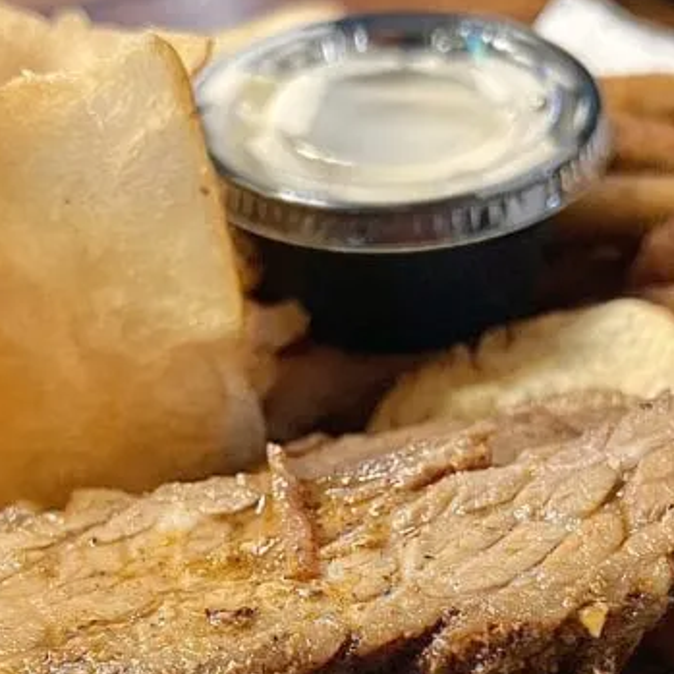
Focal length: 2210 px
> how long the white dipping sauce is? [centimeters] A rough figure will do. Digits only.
5
